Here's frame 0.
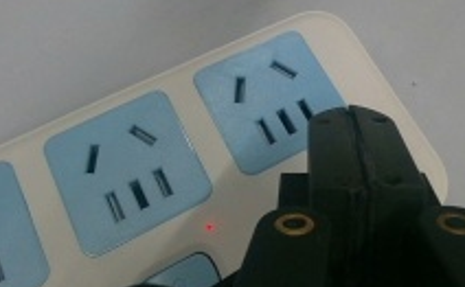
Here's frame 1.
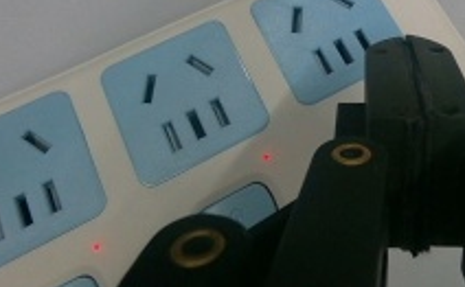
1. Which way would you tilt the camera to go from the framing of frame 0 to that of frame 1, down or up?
down
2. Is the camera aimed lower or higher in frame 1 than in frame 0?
lower
